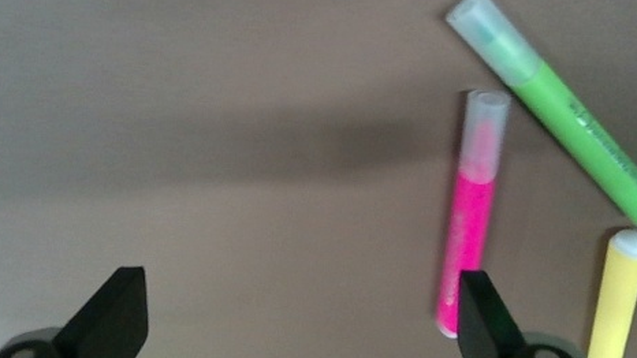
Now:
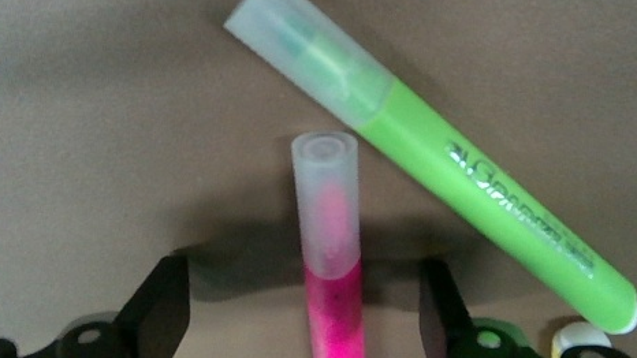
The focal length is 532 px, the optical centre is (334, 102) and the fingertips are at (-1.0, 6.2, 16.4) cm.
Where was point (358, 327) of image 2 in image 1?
[487, 214]
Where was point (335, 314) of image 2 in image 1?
[476, 207]
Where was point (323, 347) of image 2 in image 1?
[461, 229]
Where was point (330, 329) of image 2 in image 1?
[470, 221]
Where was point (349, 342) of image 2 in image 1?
[480, 225]
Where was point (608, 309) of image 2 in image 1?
out of view
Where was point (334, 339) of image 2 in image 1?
[470, 224]
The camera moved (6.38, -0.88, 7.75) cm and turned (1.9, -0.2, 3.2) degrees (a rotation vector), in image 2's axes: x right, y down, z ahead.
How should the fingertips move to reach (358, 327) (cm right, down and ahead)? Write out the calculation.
Match in image 1: (487, 214)
Lens distortion: small
Corrected for the turn = (487, 214) rotated by (-1.9, 0.2, -3.2) degrees = (497, 224)
Disparity in x = 497 - 358 = 139 px
Pixels from centre = 497 - 334 = 163 px
Depth = (focal length · move right - pixels from centre · move ahead) / disparity = (532 · 6.38 - 163 · 7.75) / 139 = (3394.16 - 1263.25) / 139 = 2130.91 / 139 = 15.3 cm
Right of the camera = (x - centre x) · depth / focal length = (358 - 334) · 15.3 / 532 = 0.7 cm
Down from the camera = (y - centre y) · depth / focal length = (327 - 102) · 15.3 / 532 = 6.5 cm
Offset = (right, down, depth) - fingertips = (0.7, 6.5, 15.3) - (-1.0, 6.2, 16.4) = (1.7, 0.3, -1.1) cm
Between the fingers? yes
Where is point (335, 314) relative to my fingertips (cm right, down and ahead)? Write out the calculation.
Match in image 1: (476, 207)
Lens distortion: small
Corrected for the turn = (476, 207) rotated by (-1.9, 0.2, -3.2) degrees = (485, 217)
Disparity in x = 485 - 335 = 150 px
Pixels from centre = 485 - 334 = 151 px
Depth = (focal length · move right - pixels from centre · move ahead) / disparity = (532 · 6.38 - 151 · 7.75) / 150 = (3394.16 - 1170.25) / 150 = 2223.91 / 150 = 14.8 cm
Right of the camera = (x - centre x) · depth / focal length = (335 - 334) · 14.8 / 532 = 0.0 cm
Down from the camera = (y - centre y) · depth / focal length = (314 - 102) · 14.8 / 532 = 5.9 cm
Offset = (right, down, depth) - fingertips = (0.0, 5.9, 14.8) - (-1.0, 6.2, 16.4) = (1.0, -0.3, -1.6) cm
Between the fingers? yes
